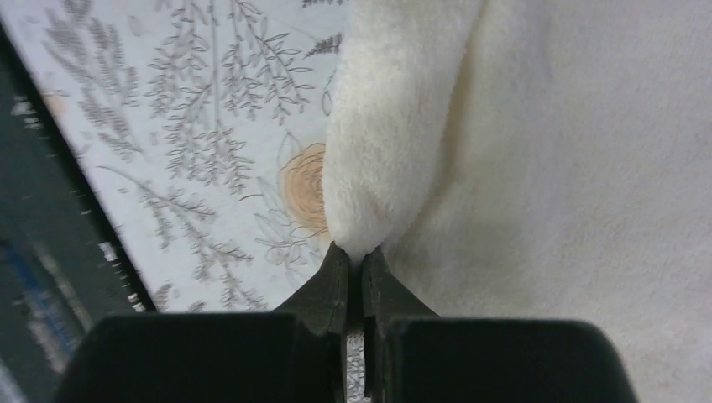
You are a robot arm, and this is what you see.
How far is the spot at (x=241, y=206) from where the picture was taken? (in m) Approximately 0.167 metres.
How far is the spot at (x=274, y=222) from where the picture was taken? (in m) Approximately 0.166 metres.
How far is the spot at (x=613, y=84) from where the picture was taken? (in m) Approximately 0.124 metres.
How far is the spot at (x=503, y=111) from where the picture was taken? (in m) Approximately 0.133 metres.
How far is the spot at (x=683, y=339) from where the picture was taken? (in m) Approximately 0.143 metres.
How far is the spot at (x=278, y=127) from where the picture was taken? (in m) Approximately 0.154 metres.
